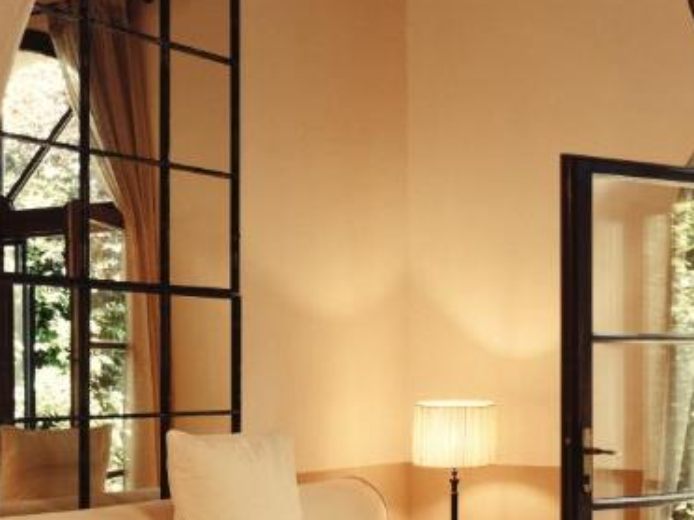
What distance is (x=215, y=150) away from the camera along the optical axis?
16.9 feet

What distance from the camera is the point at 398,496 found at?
604cm

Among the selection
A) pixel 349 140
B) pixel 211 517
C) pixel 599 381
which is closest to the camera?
pixel 211 517

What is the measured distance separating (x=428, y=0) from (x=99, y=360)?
7.85ft

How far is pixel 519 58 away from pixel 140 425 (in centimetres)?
223

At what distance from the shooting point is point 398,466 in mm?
6055

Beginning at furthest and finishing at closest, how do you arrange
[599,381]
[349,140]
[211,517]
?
[349,140], [599,381], [211,517]

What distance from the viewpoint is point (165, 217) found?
4911 mm

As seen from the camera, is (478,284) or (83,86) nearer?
(83,86)

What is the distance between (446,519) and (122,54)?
2.38 metres

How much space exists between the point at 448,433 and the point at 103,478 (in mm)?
1442

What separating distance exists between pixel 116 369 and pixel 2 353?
1.67 feet

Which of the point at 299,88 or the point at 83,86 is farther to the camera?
the point at 299,88

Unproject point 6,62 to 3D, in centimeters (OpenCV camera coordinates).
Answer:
(-57, -33, 242)

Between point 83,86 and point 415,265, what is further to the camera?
point 415,265

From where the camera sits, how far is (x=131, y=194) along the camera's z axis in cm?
475

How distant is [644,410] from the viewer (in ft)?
16.7

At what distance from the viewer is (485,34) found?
5984mm

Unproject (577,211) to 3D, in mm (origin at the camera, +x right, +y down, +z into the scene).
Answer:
(754, -157, 4863)

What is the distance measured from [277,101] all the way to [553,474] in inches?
70.3

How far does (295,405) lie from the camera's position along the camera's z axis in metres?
5.47

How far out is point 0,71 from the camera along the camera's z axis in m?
2.42

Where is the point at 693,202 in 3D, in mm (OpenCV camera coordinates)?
(1219, -201, 5256)
